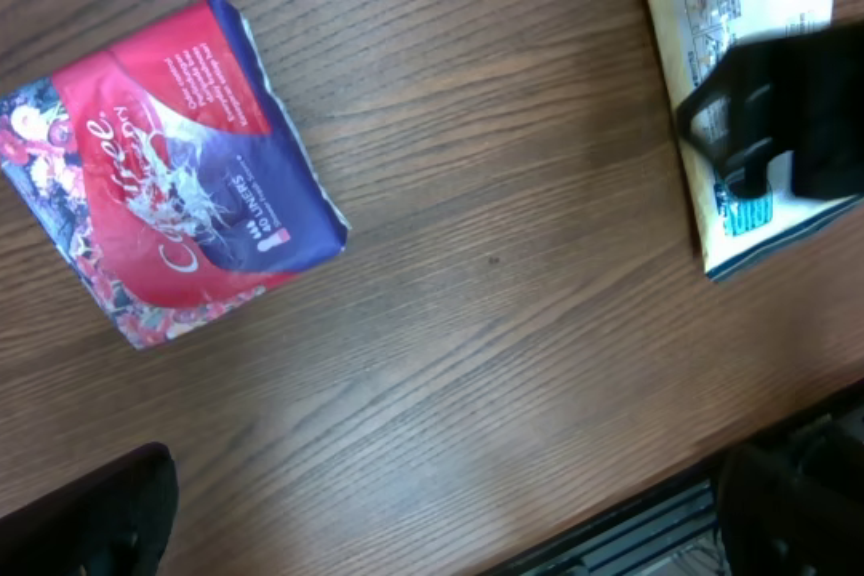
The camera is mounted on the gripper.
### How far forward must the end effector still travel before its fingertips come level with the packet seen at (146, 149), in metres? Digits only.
0.163

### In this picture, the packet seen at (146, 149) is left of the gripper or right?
left

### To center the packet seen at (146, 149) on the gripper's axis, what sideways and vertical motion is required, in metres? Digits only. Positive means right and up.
[-0.130, 0.027]

